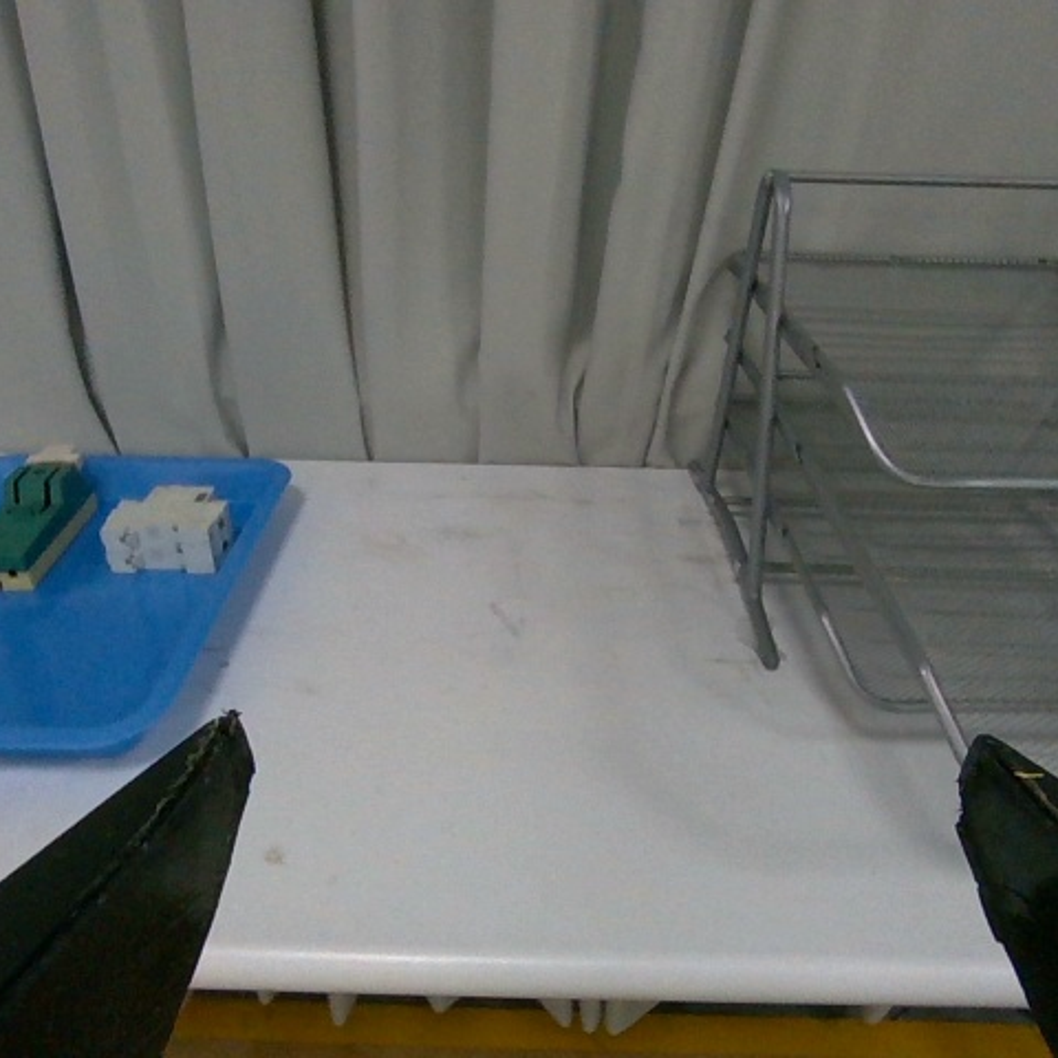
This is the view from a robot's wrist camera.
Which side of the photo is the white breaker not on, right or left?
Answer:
right
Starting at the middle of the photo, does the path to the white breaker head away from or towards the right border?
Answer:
away from
